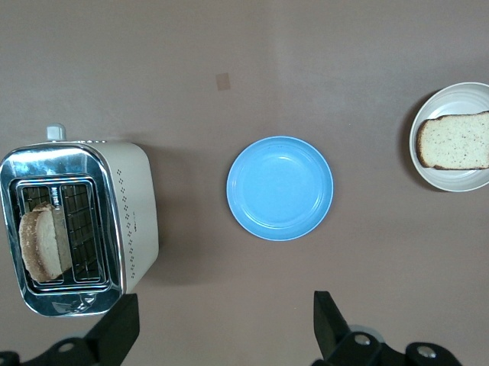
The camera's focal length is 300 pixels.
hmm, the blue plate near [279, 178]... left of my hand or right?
right

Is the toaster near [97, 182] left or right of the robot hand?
left

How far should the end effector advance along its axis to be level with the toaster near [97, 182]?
23 cm

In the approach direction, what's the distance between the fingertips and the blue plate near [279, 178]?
41 cm

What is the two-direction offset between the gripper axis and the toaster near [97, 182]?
left 19 cm; up 5 cm

